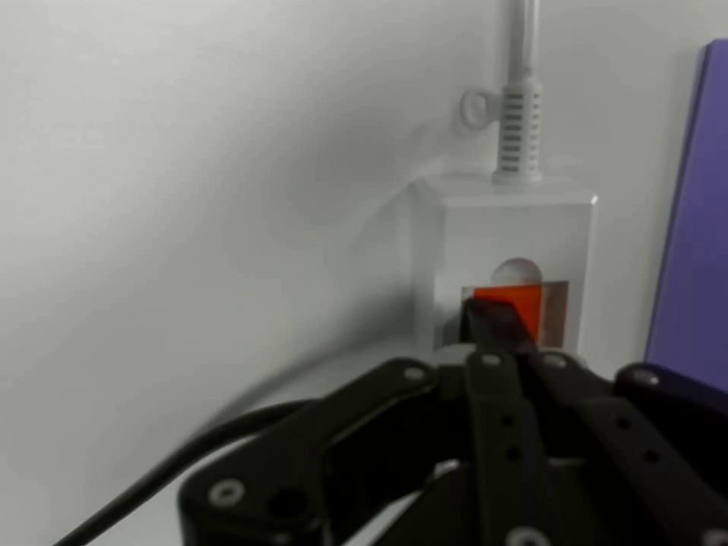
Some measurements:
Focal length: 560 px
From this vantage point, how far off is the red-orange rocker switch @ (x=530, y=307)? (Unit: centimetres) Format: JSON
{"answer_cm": 15.7}
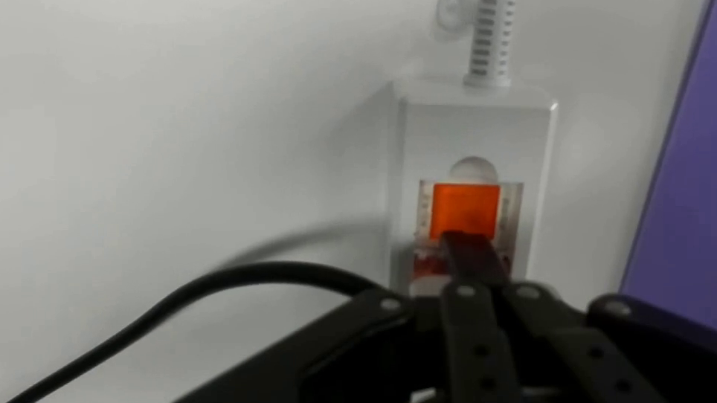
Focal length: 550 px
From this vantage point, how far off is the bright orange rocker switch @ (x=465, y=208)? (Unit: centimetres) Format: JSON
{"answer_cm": 16.5}
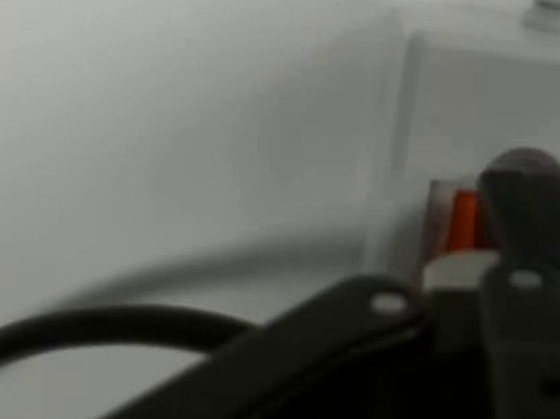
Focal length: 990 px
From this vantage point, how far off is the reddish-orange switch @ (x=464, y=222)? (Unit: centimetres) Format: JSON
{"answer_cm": 17.1}
